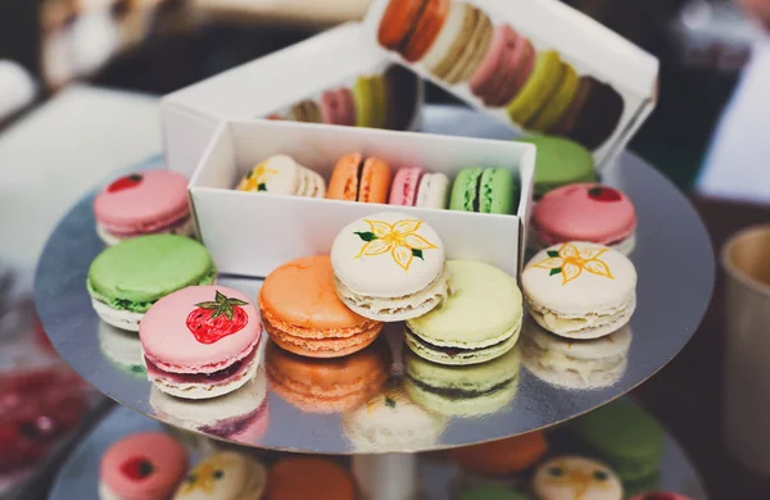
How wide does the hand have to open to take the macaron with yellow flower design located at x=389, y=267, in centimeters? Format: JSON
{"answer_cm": 4.5}
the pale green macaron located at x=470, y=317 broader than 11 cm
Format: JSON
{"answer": false}
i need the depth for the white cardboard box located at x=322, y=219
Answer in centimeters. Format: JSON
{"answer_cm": 53.6}
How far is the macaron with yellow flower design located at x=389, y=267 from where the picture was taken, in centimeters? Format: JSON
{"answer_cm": 49.5}
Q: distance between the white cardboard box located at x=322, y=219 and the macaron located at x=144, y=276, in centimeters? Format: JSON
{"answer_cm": 7.3}
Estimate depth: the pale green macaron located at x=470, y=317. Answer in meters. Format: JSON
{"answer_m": 0.501}
